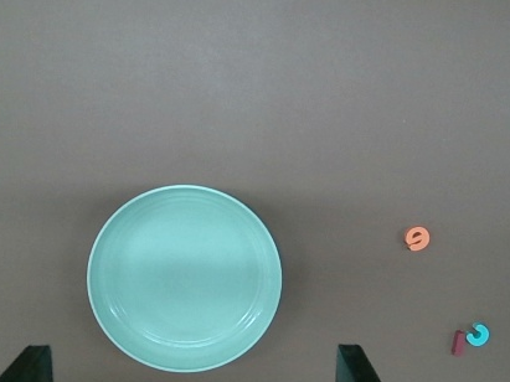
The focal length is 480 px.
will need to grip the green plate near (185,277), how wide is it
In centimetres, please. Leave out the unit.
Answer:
19.8
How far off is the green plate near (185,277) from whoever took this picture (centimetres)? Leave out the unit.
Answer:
51.3
